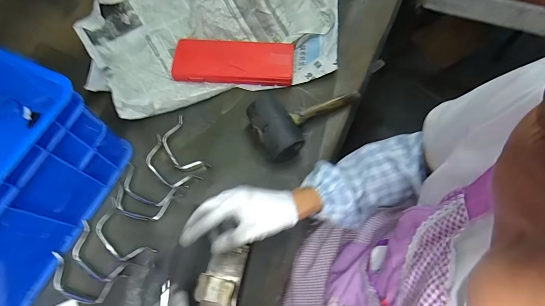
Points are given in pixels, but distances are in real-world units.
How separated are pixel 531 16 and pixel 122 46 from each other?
1.272 metres

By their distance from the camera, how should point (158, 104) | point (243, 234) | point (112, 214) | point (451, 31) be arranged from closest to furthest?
1. point (243, 234)
2. point (112, 214)
3. point (158, 104)
4. point (451, 31)

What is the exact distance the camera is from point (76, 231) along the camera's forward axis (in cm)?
51.7

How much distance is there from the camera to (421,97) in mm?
1719

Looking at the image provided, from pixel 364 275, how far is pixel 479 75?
167.8 centimetres

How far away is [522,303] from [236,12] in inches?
27.38

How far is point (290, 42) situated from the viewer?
2.225 feet

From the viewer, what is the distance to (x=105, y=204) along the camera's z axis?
20.99 inches

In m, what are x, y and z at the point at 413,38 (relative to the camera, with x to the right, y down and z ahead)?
(0.676, -0.551, 1.454)

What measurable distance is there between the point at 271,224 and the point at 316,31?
48.1 centimetres

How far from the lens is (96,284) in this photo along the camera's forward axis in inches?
19.39

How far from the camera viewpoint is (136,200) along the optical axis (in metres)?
0.537

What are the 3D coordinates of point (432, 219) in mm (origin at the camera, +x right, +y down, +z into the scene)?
(152, 63, 287)

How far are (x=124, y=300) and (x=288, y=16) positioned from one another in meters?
0.643

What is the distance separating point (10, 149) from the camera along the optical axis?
64.7 cm

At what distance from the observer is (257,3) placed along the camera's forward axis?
25.85 inches

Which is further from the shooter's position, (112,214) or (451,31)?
(451,31)

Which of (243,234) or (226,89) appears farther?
(226,89)

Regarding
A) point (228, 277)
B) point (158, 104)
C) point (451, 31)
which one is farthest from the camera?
point (451, 31)

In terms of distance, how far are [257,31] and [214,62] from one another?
0.134 m

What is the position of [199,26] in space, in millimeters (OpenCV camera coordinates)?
(-160, -279, 670)

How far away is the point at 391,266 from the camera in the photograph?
1.121 ft

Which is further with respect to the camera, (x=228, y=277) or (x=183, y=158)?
(x=183, y=158)
